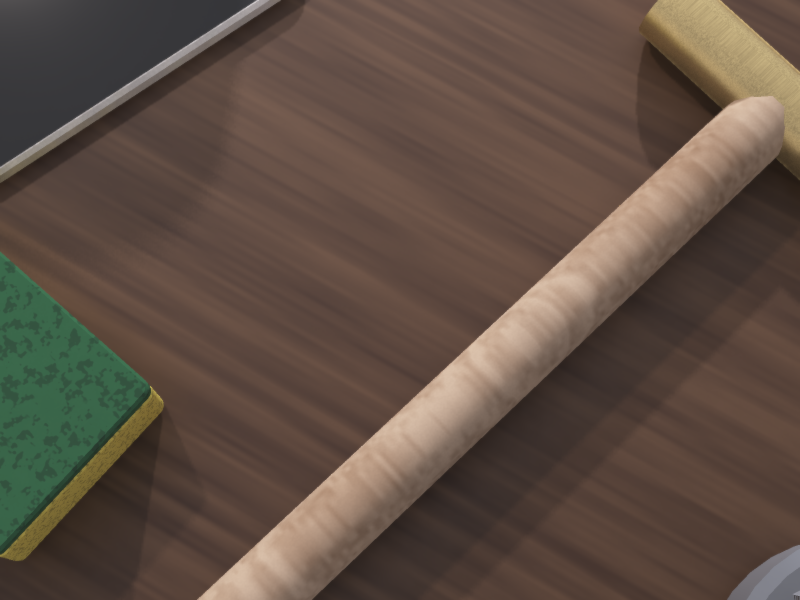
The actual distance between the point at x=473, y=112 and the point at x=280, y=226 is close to 8.2 cm.
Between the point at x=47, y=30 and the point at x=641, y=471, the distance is 26.2 cm.
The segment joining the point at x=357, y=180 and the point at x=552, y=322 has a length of 9.1 cm.
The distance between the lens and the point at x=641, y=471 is 44.0 cm.
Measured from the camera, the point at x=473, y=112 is 47.4 cm away.
